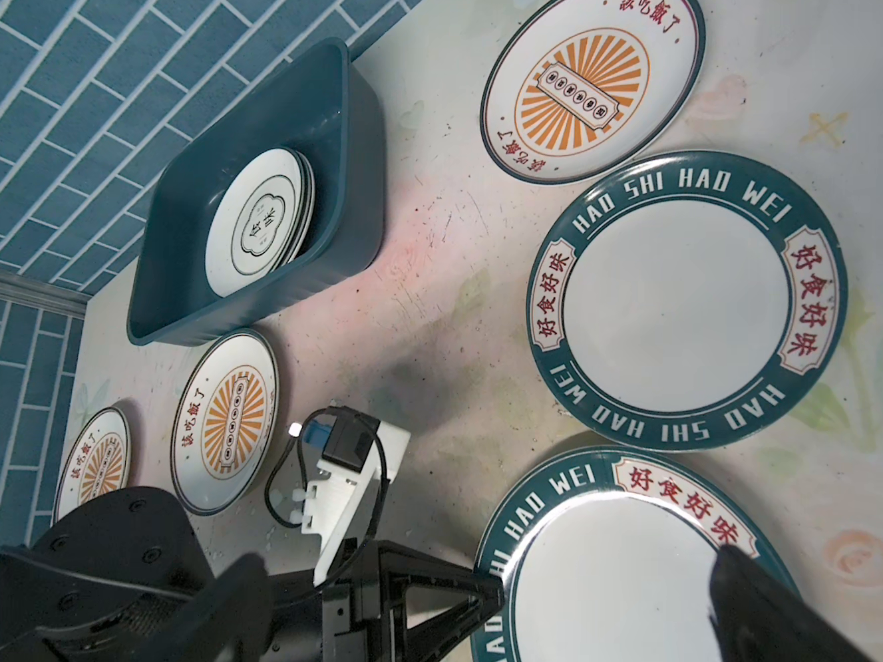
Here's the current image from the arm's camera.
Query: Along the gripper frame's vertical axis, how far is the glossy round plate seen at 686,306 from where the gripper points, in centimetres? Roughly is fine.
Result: 4 centimetres down
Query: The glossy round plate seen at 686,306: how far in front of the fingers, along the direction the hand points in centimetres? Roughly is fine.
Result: Approximately 20 centimetres
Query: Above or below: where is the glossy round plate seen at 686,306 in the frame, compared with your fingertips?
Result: Above
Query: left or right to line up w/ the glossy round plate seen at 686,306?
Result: Right
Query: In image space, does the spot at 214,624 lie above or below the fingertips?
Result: Below
